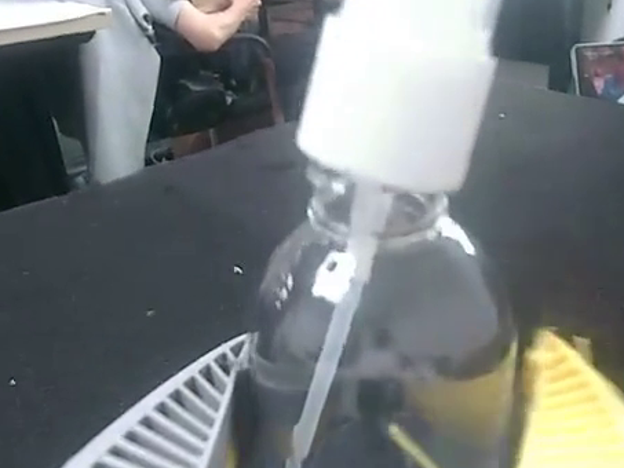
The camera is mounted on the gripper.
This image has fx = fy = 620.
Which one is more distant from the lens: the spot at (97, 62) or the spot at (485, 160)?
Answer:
Of the spot at (97, 62) and the spot at (485, 160), the one sitting further away is the spot at (97, 62).
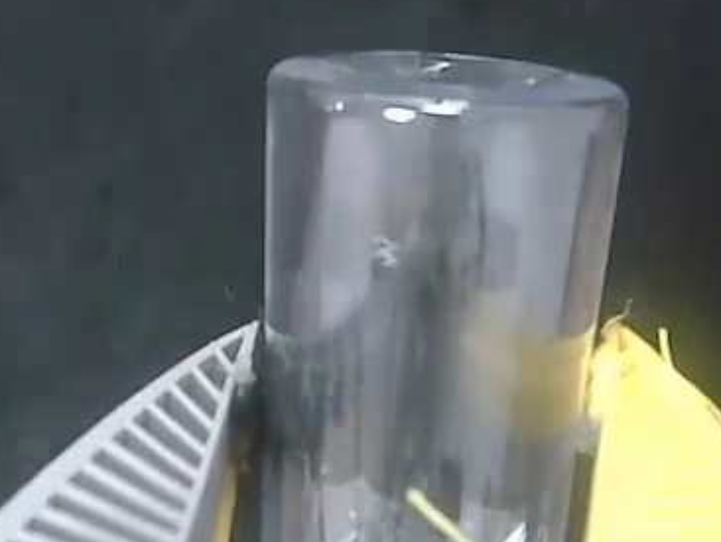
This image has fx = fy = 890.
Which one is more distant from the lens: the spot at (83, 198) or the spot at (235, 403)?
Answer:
Of the spot at (83, 198) and the spot at (235, 403), the one sitting further away is the spot at (83, 198).
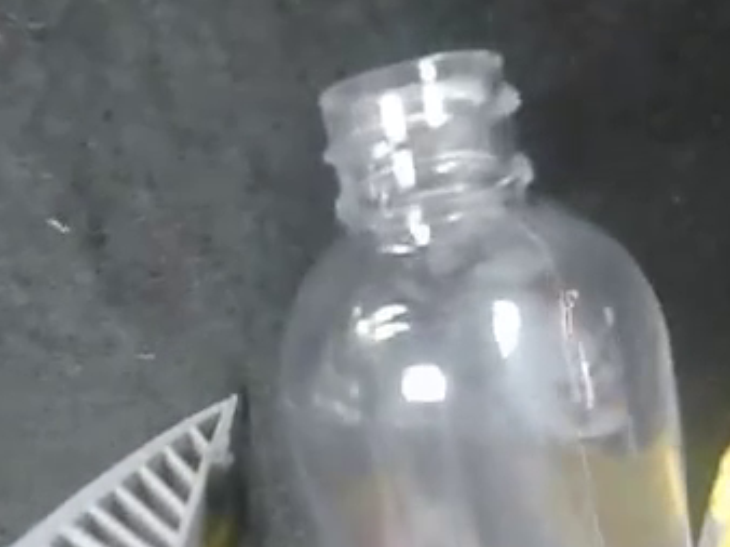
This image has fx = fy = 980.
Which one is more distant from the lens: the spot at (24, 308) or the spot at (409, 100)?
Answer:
Of the spot at (24, 308) and the spot at (409, 100), the one sitting further away is the spot at (24, 308).
